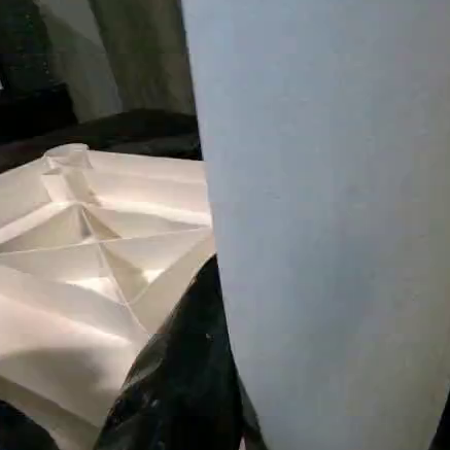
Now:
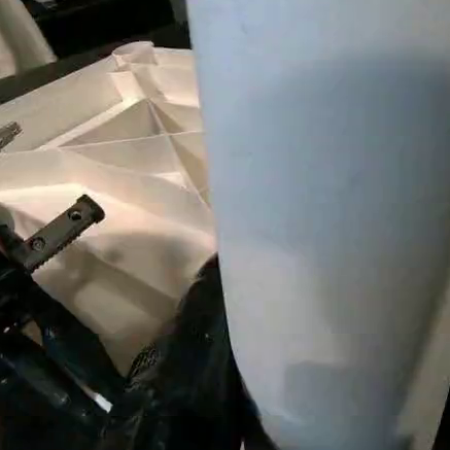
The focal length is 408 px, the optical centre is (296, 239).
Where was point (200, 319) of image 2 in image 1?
on the gripper
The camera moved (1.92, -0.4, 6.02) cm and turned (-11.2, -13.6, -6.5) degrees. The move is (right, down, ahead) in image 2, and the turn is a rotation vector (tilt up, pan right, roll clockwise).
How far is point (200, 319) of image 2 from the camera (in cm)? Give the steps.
Same point in image 1: it moves with the camera, so can't triangulate
Depth by eye ≈ 7.2 cm
